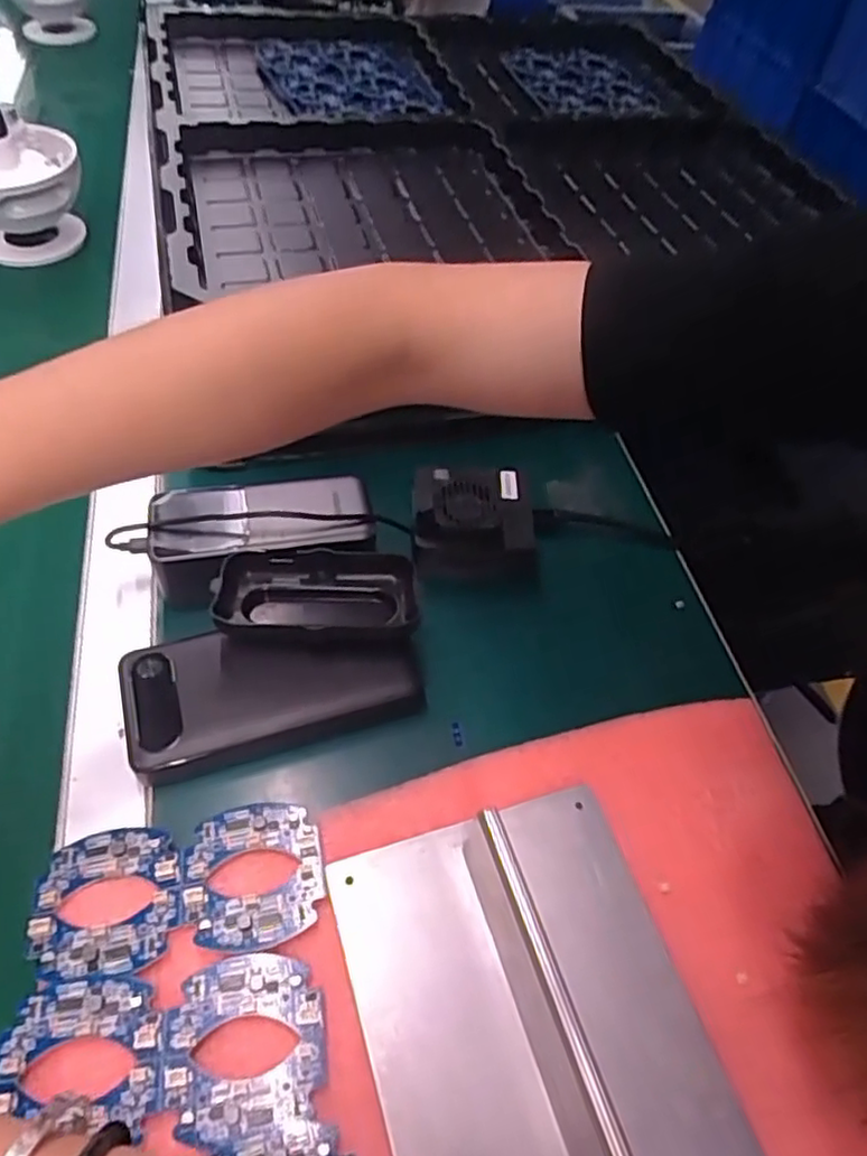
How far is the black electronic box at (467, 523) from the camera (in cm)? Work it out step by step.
Opposite edges: (412, 523), (534, 523)
Physical size ≈ 8.0 cm
Apparent size = 534 - 412 = 122 px
Focal length ≈ 720 px
Distance = focal length * physical size / apparent size = 720 * 8.0 / 122 = 47.2 cm
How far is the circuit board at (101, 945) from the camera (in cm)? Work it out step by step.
Opposite edges: (29, 918), (179, 918)
Physical size ≈ 6.8 cm
Apparent size = 179 - 29 = 150 px
Distance = focal length * physical size / apparent size = 720 * 6.8 / 150 = 32.6 cm
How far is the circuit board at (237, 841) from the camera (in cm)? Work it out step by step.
Opposite edges: (253, 804), (253, 952)
Physical size ≈ 7.0 cm
Apparent size = 952 - 804 = 148 px
Distance = focal length * physical size / apparent size = 720 * 7.0 / 148 = 34.1 cm
